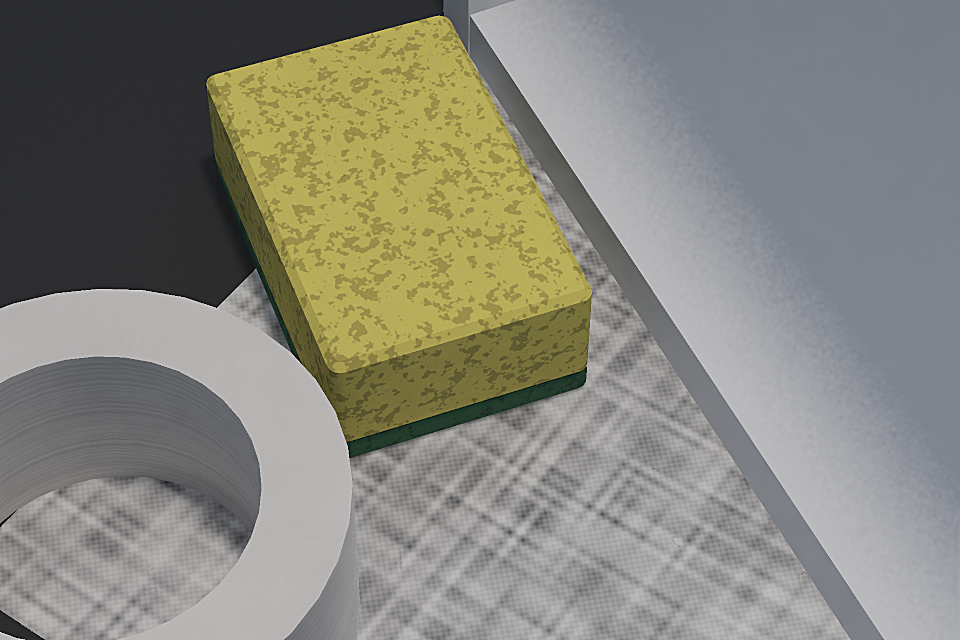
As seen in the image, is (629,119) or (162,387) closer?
(162,387)

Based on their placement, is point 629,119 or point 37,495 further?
point 629,119

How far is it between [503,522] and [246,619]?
92 millimetres

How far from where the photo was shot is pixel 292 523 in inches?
20.73

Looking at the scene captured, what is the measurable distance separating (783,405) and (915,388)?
0.108 ft

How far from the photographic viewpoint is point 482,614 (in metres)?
0.57

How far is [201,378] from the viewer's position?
1.807ft

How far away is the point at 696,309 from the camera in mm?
605

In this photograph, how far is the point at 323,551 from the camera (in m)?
0.52

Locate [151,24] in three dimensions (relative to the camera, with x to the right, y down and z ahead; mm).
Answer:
(-93, -84, 689)

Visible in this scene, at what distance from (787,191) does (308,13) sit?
153 mm

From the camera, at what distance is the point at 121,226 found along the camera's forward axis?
2.107 ft

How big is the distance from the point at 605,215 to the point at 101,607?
16.3cm

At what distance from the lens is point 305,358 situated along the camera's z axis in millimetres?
596

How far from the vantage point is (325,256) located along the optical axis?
58.7 cm

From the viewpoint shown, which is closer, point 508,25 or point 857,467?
point 857,467

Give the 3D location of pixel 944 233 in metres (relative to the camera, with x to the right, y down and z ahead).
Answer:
(0.119, -0.022, 0.620)
